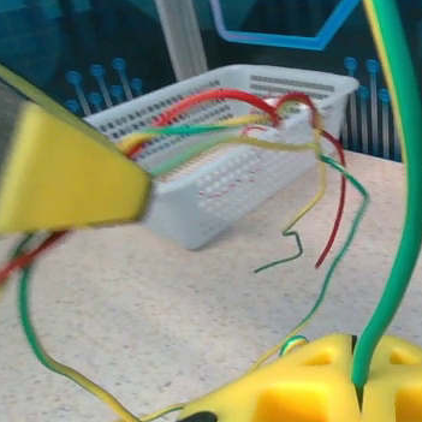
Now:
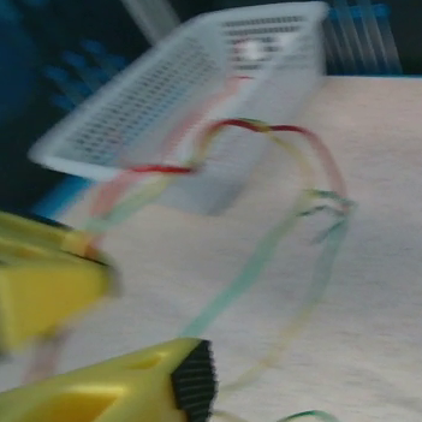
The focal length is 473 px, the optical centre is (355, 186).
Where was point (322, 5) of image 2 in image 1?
[353, 81]
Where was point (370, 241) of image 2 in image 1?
[363, 311]
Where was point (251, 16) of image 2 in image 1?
[282, 76]
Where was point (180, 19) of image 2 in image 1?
[208, 65]
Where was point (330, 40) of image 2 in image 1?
[349, 115]
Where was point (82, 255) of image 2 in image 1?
moved
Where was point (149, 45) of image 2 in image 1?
[174, 79]
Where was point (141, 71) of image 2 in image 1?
[160, 96]
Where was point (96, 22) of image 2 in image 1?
[129, 42]
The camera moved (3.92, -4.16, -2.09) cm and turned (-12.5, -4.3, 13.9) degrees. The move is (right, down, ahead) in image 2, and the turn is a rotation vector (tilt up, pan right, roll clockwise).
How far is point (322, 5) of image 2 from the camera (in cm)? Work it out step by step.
Same point in image 1: (353, 81)
Lens distortion: small
Without the rotation = (353, 81) rotated by (12.5, 4.3, -13.9) degrees = (349, -34)
Disparity in y = -34 - 5 = -39 px
Pixels from centre = -34 - 186 = -220 px
Depth = (focal length * move down - pixels from centre * move ahead) / disparity = (473 * (-4.16) - (-220) * (-2.09)) / (-39) = (-1967.68 - 459.8) / (-39) = -2427.48 / (-39) = 62.2 cm
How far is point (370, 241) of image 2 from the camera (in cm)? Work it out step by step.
Same point in image 1: (363, 311)
Lens distortion: small
Without the rotation = (363, 311) rotated by (12.5, 4.3, -13.9) degrees = (414, 197)
Disparity in x = 414 - 370 = 44 px
Pixels from centre = 414 - 355 = 59 px
Depth = (focal length * move right - pixels from centre * move ahead) / disparity = (473 * 3.92 - 59 * (-2.09)) / 44 = (1854.16 - (-123.31)) / 44 = 1977.47 / 44 = 44.9 cm
